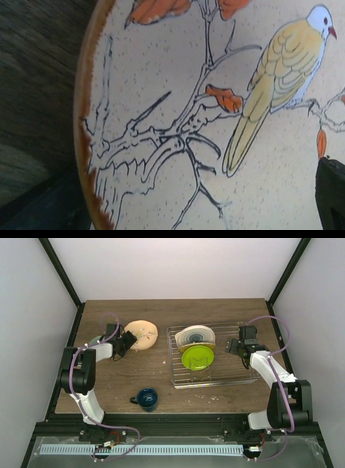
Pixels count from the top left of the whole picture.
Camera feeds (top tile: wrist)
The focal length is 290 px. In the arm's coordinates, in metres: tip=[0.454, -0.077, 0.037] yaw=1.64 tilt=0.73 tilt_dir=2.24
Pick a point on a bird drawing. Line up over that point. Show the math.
Bird drawing: at (289, 58)
Spot straight below the gripper: (184, 166)
Gap right in the picture ≈ 0.061 m
Gap up in the picture ≈ 0.039 m
Picture right, in the arm's axes = (cos(yaw), sin(yaw)) = (cos(1.64), sin(1.64)) = (-0.069, 0.998)
Picture up, in the arm's axes = (-sin(yaw), cos(yaw)) = (-0.998, -0.069)
Move = gap right × picture right + gap up × picture up = 0.061 × (-0.069, 0.998) + 0.039 × (-0.998, -0.069) = (-0.043, 0.058) m
Goal = tip + move = (0.454, -0.077) + (-0.043, 0.058) = (0.411, -0.019) m
Distance to move = √((-0.043)² + 0.058²) = 0.072 m
Lined up to begin with (within 0.02 m)? 0.072 ≥ 0.02, so no
